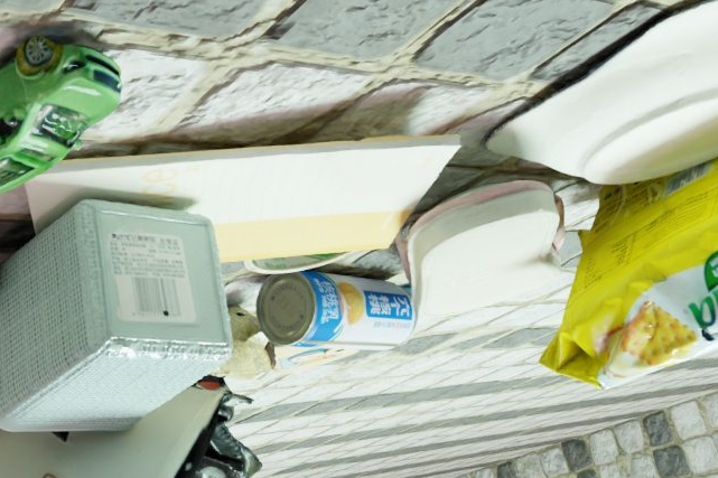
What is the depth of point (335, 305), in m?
0.720
